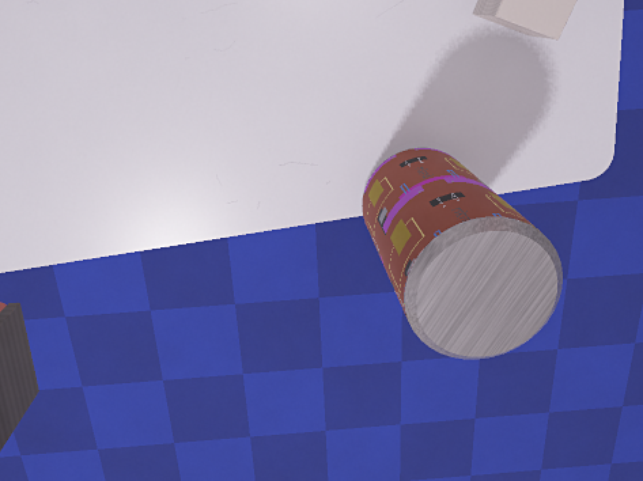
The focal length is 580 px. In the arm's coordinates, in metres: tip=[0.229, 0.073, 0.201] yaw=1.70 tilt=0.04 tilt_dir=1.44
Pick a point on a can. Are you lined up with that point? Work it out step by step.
Can: pixel (460, 256)
Going straight down, the gripper lands at: (293, 103)
Gap right in the picture ~ 0.060 m
Gap up in the picture ~ -0.040 m
Picture right, in the arm's axes = (cos(yaw), sin(yaw)) = (cos(1.70), sin(1.70)) = (-0.129, 0.992)
Picture up, in the arm's axes = (-sin(yaw), cos(yaw)) = (-0.992, -0.129)
Move = gap right * picture right + gap up * picture up = 0.060 * (-0.129, 0.992) + (-0.040) * (-0.992, -0.129) = (0.032, 0.065) m
New position = tip + move = (0.229, 0.073) + (0.032, 0.065) = (0.261, 0.138) m
Length of the move = sqrt(0.032**2 + 0.065**2) = 0.072 m
Lined up (within 0.02 m)? 0.072 >= 0.02, so no
